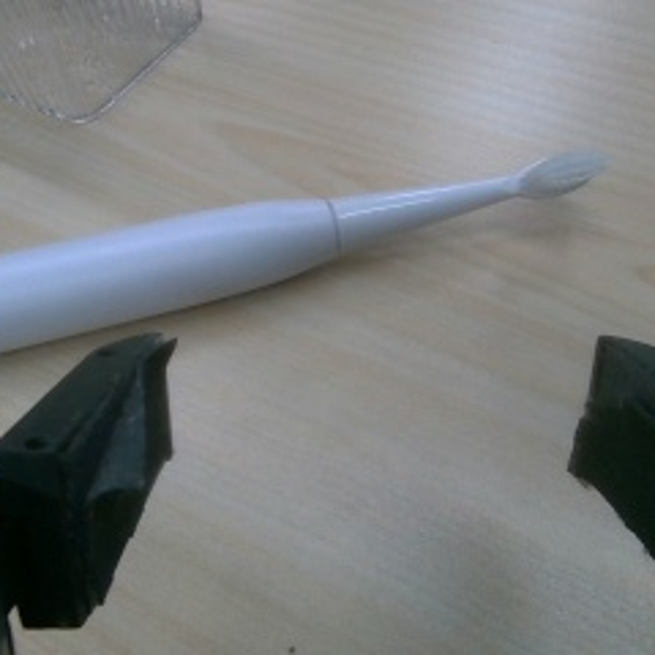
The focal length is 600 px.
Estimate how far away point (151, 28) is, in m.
0.217
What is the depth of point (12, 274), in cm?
15.5
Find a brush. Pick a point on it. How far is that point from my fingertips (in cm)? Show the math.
Where the fingertips would meet: at (368, 361), depth ≈ 11.2 cm
Brush: at (83, 279), depth ≈ 15.6 cm
Ahead = object depth - fingertip depth = 15.6 - 11.2 = 4.4 cm
Right of the fingertips ≈ -7.1 cm
Down from the fingertips ≈ -1.9 cm
Straight-line distance = √(ahead² + right² + down²) = √(4.4² + (-7.1)² + (-1.9)²) = 8.6 cm
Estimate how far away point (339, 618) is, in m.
0.127
